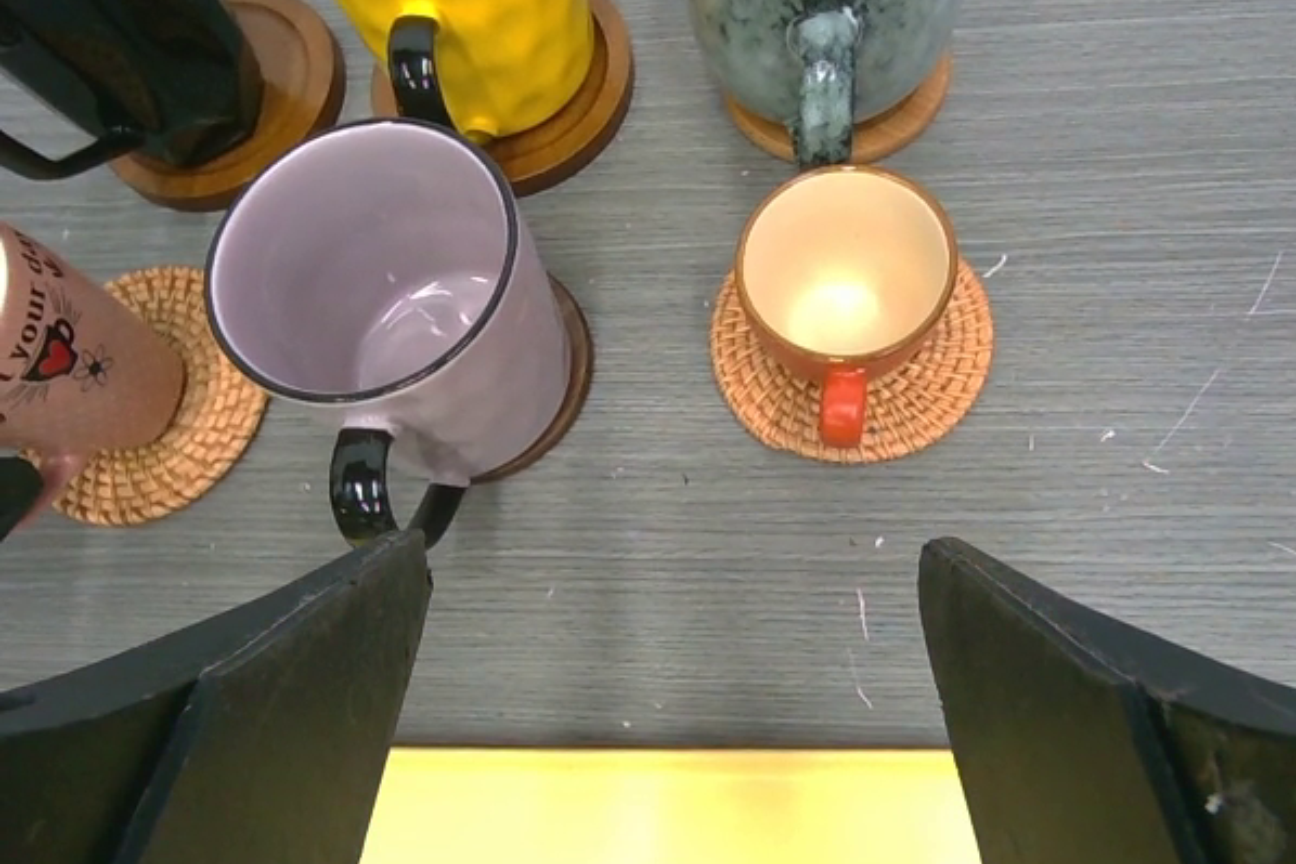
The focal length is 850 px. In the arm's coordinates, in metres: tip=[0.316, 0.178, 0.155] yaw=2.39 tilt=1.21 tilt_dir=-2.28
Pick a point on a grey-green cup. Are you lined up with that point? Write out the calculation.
Grey-green cup: at (820, 18)
Spot straight below the gripper: (728, 645)
Error right in the image ≈ 0.037 m
Error up in the image ≈ 0.173 m
Image right, in the arm's axes = (cos(yaw), sin(yaw)) = (cos(2.39), sin(2.39)) = (-0.731, 0.683)
Image up, in the arm's axes = (-sin(yaw), cos(yaw)) = (-0.683, -0.731)
Move = error right * image right + error up * image up = 0.037 * (-0.731, 0.683) + 0.173 * (-0.683, -0.731) = (-0.145, -0.101) m
Goal = tip + move = (0.316, 0.178) + (-0.145, -0.101) = (0.171, 0.077) m
Length of the move = sqrt((-0.145)^2 + (-0.101)^2) = 0.177 m
Lined up (within 0.02 m)? 0.177 >= 0.02, so no
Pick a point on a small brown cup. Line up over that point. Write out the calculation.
Small brown cup: at (850, 252)
Spot straight below the gripper: (728, 645)
Error right in the image ≈ 0.043 m
Error up in the image ≈ 0.107 m
Image right, in the arm's axes = (cos(yaw), sin(yaw)) = (cos(2.39), sin(2.39)) = (-0.731, 0.683)
Image up, in the arm's axes = (-sin(yaw), cos(yaw)) = (-0.683, -0.731)
Move = error right * image right + error up * image up = 0.043 * (-0.731, 0.683) + 0.107 * (-0.683, -0.731) = (-0.105, -0.049) m
Goal = tip + move = (0.316, 0.178) + (-0.105, -0.049) = (0.211, 0.129) m
Length of the move = sqrt((-0.105)^2 + (-0.049)^2) = 0.116 m
Already lined up (within 0.02 m)? 0.116 >= 0.02, so no
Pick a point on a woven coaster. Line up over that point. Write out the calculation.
Woven coaster: at (917, 403)
Spot straight below the gripper: (728, 645)
Error right in the image ≈ 0.067 m
Error up in the image ≈ 0.079 m
Image right, in the arm's axes = (cos(yaw), sin(yaw)) = (cos(2.39), sin(2.39)) = (-0.731, 0.683)
Image up, in the arm's axes = (-sin(yaw), cos(yaw)) = (-0.683, -0.731)
Move = error right * image right + error up * image up = 0.067 * (-0.731, 0.683) + 0.079 * (-0.683, -0.731) = (-0.103, -0.012) m
Goal = tip + move = (0.316, 0.178) + (-0.103, -0.012) = (0.213, 0.166) m
Length of the move = sqrt((-0.103)^2 + (-0.012)^2) = 0.104 m
Already lined up (within 0.02 m)? 0.104 >= 0.02, so no
